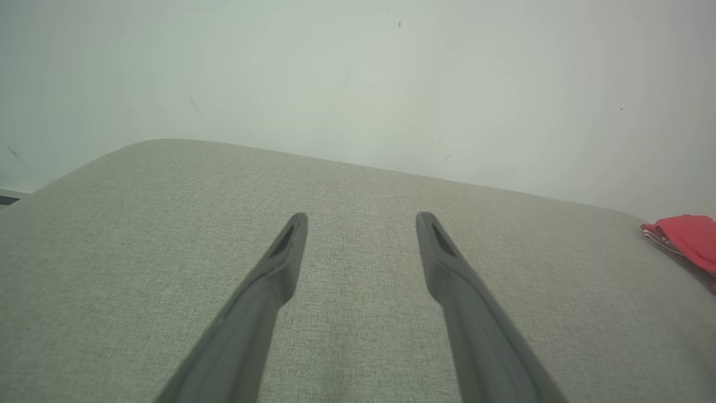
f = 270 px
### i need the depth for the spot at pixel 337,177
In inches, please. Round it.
16 in, roughly.

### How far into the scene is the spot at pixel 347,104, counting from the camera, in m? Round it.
0.59 m from the camera.

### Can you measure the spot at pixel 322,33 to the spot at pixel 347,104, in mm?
The distance is about 142 mm.

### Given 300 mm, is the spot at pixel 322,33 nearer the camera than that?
No

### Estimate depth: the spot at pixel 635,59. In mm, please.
Looks like 557 mm.

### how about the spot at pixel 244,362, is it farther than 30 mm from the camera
Yes

